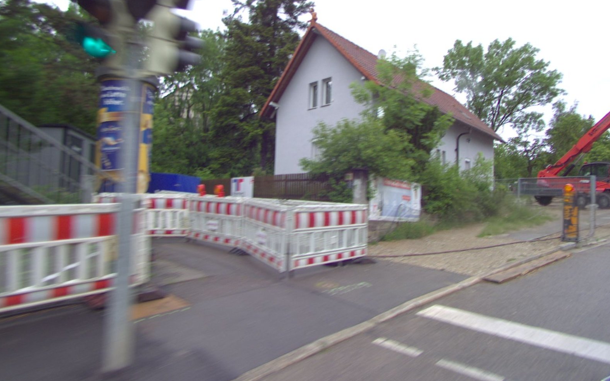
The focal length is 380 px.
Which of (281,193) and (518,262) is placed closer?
(518,262)

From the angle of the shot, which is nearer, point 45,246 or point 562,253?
point 45,246

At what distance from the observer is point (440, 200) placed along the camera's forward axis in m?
13.5

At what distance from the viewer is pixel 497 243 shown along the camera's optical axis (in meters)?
10.0

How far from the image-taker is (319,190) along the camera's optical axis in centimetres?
1078

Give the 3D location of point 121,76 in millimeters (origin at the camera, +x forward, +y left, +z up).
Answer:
(3145, 1502, 893)

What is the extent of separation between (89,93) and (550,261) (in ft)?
40.2

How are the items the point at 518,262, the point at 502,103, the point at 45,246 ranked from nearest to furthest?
the point at 45,246, the point at 518,262, the point at 502,103

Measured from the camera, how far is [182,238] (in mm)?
9702

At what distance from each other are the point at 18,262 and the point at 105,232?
0.85 metres

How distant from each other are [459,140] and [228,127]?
13.0 metres

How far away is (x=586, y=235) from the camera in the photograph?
1145 cm

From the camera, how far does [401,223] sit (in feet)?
36.9

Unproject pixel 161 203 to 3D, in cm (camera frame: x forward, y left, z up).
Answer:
(924, 344, -31)

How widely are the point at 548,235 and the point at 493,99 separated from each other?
38165 mm

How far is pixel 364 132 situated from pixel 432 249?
332 cm

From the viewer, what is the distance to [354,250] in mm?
7214

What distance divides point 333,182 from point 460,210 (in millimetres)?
7440

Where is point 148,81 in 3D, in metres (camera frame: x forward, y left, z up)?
(3.15, 1.28, 0.85)

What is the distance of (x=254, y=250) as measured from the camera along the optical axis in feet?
23.5

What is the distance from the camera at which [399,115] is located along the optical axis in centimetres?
1257

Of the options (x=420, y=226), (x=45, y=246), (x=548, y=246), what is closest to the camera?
(x=45, y=246)

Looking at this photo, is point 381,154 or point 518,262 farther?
point 381,154
